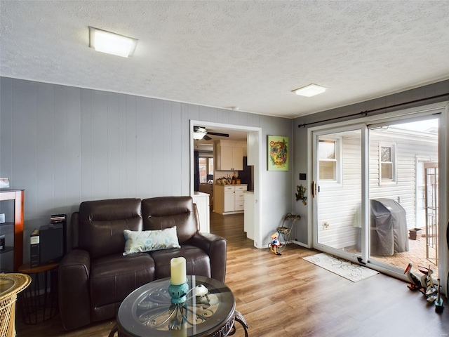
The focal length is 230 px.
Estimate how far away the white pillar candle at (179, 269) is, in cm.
158.8
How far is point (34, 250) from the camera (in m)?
2.248
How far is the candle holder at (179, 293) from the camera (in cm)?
158.4
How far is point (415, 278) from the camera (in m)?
2.742
